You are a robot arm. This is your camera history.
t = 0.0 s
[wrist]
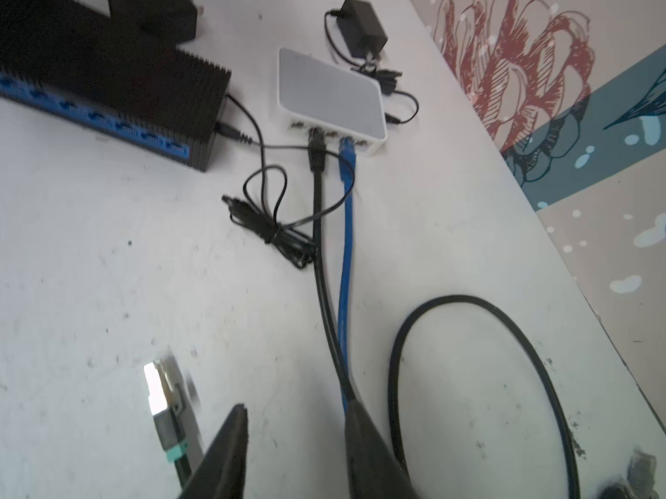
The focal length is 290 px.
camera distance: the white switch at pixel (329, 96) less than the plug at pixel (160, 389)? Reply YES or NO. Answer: NO
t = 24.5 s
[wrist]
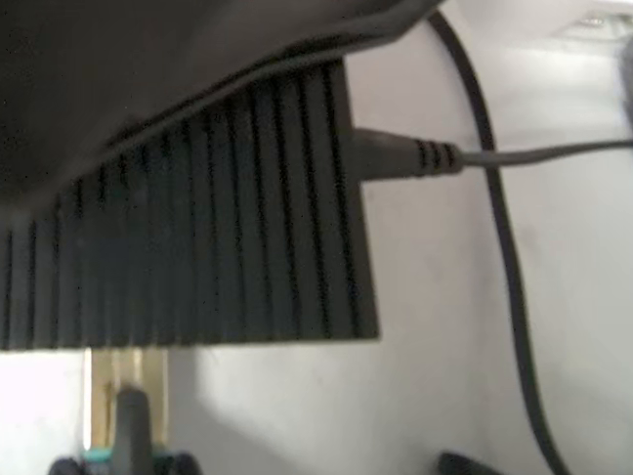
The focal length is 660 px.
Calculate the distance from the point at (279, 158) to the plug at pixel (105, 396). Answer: 1.5 inches
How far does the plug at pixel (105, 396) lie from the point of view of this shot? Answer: 3.6 inches
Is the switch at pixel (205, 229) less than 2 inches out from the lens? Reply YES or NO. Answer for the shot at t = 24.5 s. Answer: NO
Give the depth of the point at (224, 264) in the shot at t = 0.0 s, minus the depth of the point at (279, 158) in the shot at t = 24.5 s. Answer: 3.5 inches
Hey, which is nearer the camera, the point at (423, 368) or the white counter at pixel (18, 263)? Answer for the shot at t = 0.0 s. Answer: the white counter at pixel (18, 263)
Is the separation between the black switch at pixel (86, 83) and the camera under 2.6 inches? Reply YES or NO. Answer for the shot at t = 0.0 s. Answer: NO
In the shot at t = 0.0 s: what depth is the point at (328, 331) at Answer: 7.8 inches
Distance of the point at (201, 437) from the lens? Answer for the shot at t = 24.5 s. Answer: 4.4 inches
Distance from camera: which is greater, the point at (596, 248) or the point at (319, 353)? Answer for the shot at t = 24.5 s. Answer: the point at (596, 248)
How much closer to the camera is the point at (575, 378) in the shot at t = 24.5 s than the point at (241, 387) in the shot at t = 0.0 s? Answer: 0.9 inches
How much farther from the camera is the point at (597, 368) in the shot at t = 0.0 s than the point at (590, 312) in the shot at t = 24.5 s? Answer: 7.7 inches
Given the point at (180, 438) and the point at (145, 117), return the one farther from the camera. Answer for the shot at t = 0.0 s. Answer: the point at (145, 117)
